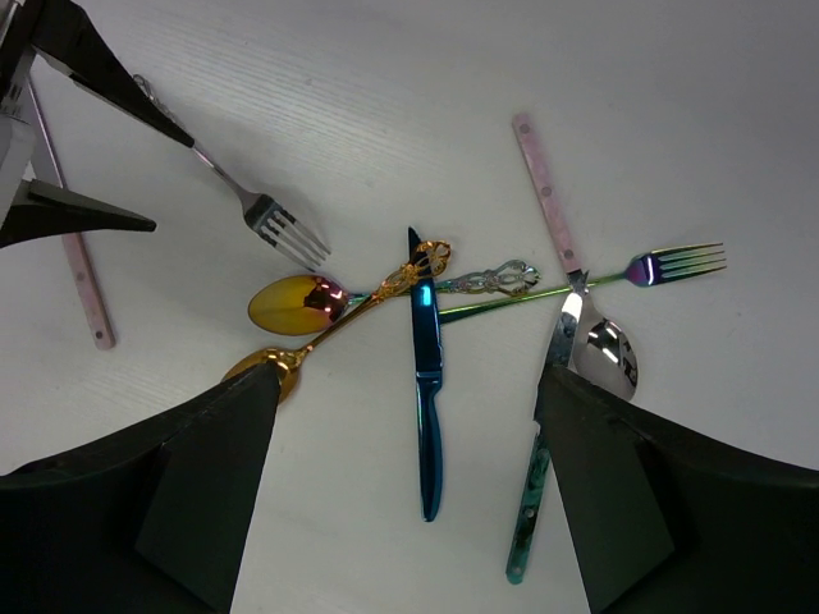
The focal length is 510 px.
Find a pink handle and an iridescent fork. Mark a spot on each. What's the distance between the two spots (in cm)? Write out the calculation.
Pink handle: pixel (525, 131), depth ≈ 35.1 cm
Iridescent fork: pixel (669, 265), depth ≈ 35.1 cm
Offset in the image plane ≈ 13.8 cm
Depth offset = 35.1 − 35.1 = 0.0 cm
Total distance = √(offset in the image plane² + depth offset²) = √(13.8² + 0.0²) = 13.8 cm
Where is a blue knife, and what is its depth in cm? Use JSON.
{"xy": [422, 294], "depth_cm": 36.1}
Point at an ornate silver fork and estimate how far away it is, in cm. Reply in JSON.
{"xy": [269, 218], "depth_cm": 35.6}
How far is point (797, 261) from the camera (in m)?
0.348
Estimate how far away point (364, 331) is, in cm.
37.0
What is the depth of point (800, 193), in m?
0.344
